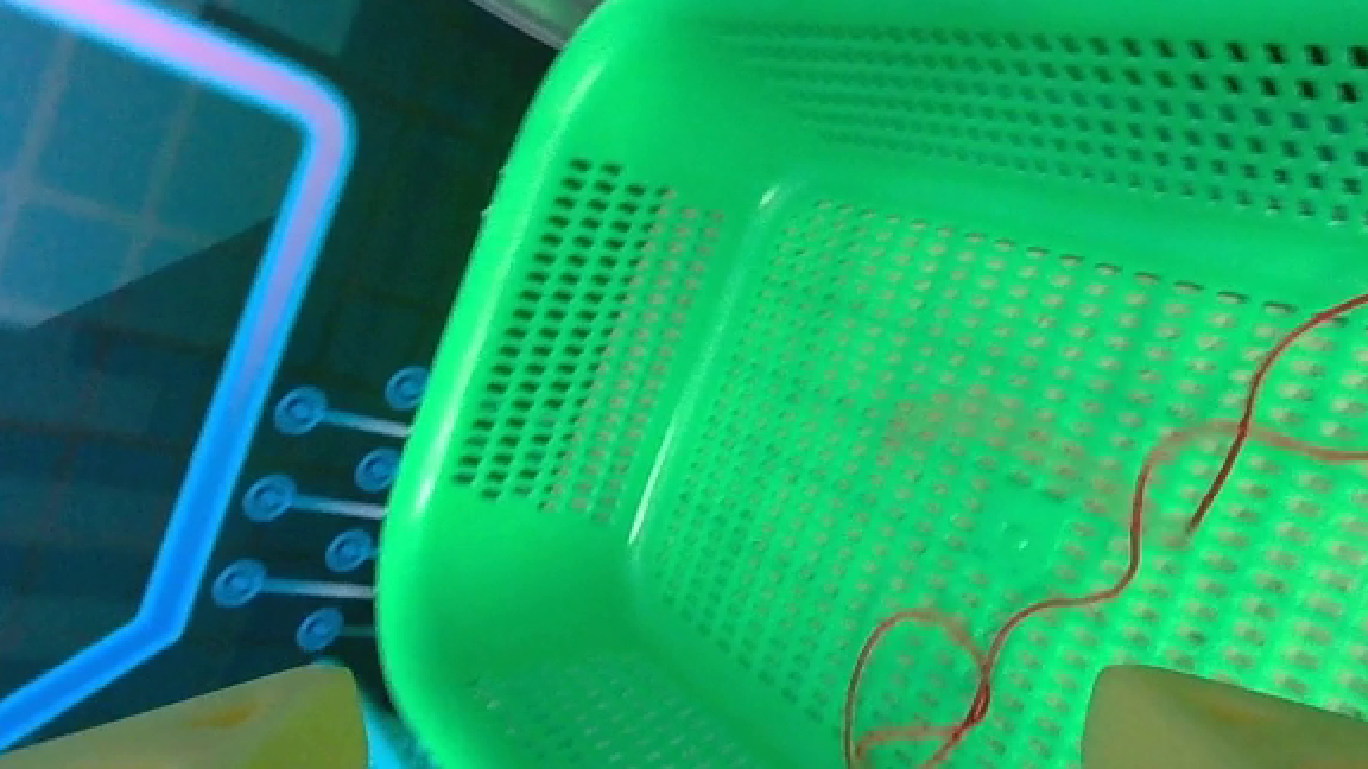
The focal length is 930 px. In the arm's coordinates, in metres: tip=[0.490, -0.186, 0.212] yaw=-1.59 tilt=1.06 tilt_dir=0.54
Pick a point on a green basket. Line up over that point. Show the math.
Green basket: pixel (877, 240)
Where the gripper would land: (1271, 720)
Error right in the image ≈ -0.092 m
Error up in the image ≈ 0.162 m
Image right, in the arm's axes = (cos(yaw), sin(yaw)) = (cos(-1.59), sin(-1.59)) = (-0.019, -1.000)
Image up, in the arm's axes = (-sin(yaw), cos(yaw)) = (1.000, -0.019)
Move = error right × image right + error up × image up = -0.092 × (-0.019, -1.000) + 0.162 × (1.000, -0.019) = (0.164, 0.089) m
New position = tip + move = (0.490, -0.186) + (0.164, 0.089) = (0.654, -0.097) m
Distance to move = √(0.164² + 0.089²) = 0.187 m
Lined up before moving (within 0.02 m)? 0.187 ≥ 0.02, so no
